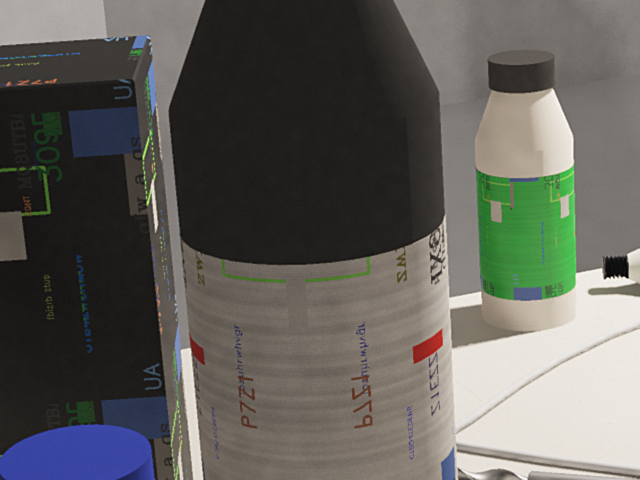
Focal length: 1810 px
What margin of depth does the bottle at column 525, row 197 have over the spot at pixel column 17, row 184 in cm? No need to be exact. Write numbers in words. Answer: Twenty-three centimetres.
700 centimetres: is the spot at pixel column 451, row 282 farther than that from the camera? Answer: No.
camera to the spot at pixel column 514, row 64 longer than camera to the spot at pixel column 180, row 225? Answer: Yes.
Is the spot at pixel column 554, row 296 more remote from the camera than the spot at pixel column 59, row 328? Answer: Yes.
What's the distance to the spot at pixel column 158, row 391 from the camera position in cm? No need to be exact. Write numbers in words. Answer: Sixty-one centimetres.
